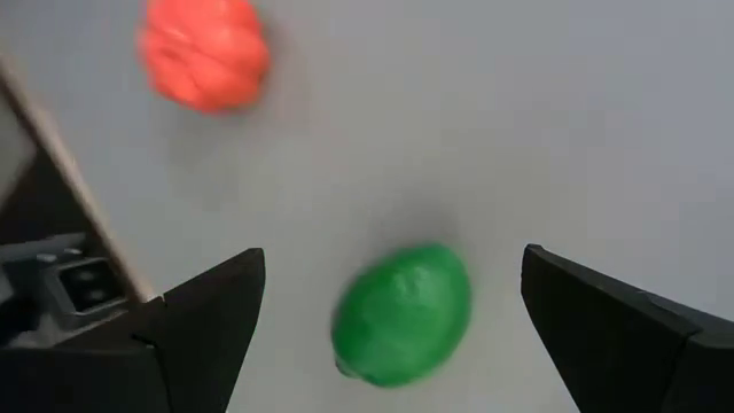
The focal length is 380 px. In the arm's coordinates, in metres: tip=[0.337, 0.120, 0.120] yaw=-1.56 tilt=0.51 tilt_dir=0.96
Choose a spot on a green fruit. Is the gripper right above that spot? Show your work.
Green fruit: pixel (404, 314)
Spot straight below the gripper: (468, 221)
Error right in the picture ≈ -0.022 m
Error up in the picture ≈ -0.044 m
Picture right, in the arm's axes = (cos(yaw), sin(yaw)) = (cos(-1.56), sin(-1.56)) = (0.011, -1.000)
Picture up, in the arm's axes = (-sin(yaw), cos(yaw)) = (1.000, 0.011)
Move = error right * picture right + error up * picture up = -0.022 * (0.011, -1.000) + (-0.044) * (1.000, 0.011) = (-0.044, 0.022) m
New position = tip + move = (0.337, 0.120) + (-0.044, 0.022) = (0.293, 0.142) m
Distance to move = sqrt((-0.044)^2 + 0.022^2) = 0.049 m
Lined up (within 0.02 m)? 0.049 >= 0.02, so no
